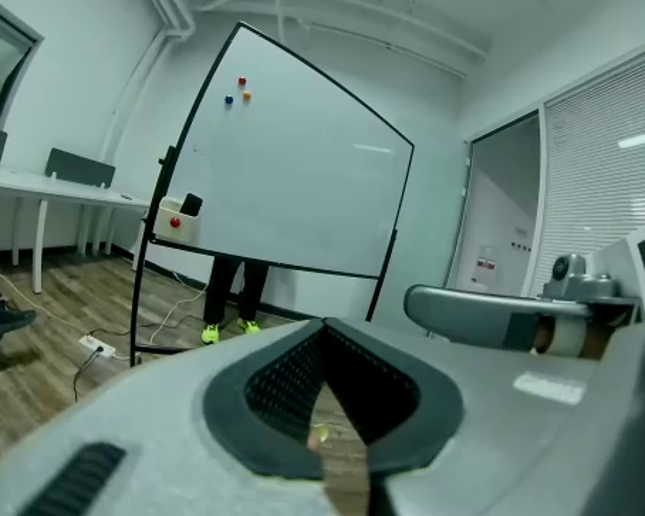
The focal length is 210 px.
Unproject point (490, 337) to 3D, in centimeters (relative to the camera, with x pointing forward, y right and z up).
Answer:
(9.4, 8.5, -4.4)

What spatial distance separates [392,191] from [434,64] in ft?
7.254

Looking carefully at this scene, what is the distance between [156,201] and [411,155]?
4.458ft

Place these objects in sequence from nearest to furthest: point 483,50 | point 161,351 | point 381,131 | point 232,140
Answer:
1. point 232,140
2. point 161,351
3. point 381,131
4. point 483,50

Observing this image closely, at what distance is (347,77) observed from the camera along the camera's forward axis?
1.780 meters

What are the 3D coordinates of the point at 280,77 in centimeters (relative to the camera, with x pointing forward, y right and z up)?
(65.1, -16.5, 70.4)

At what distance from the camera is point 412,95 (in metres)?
1.870

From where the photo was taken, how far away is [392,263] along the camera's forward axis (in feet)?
6.394

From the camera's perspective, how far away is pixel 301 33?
159.6 cm

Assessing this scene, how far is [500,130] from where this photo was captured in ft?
4.739

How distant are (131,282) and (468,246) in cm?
341.8

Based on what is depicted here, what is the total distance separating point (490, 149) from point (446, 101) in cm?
83.0

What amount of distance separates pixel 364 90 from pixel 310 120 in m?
1.653

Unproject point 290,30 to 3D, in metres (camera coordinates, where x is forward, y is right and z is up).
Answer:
(1.598, -0.354, 2.563)

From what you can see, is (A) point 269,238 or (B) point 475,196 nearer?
(A) point 269,238

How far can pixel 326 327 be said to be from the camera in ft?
0.350

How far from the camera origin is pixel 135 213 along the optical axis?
193.5 centimetres

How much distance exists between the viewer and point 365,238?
114.8 cm

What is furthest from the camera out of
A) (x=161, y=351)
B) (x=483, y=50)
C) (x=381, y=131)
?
(x=483, y=50)

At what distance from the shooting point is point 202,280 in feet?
7.016

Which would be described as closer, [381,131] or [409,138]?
[381,131]

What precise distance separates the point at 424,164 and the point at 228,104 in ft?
6.054

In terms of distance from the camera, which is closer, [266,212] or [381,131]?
[266,212]
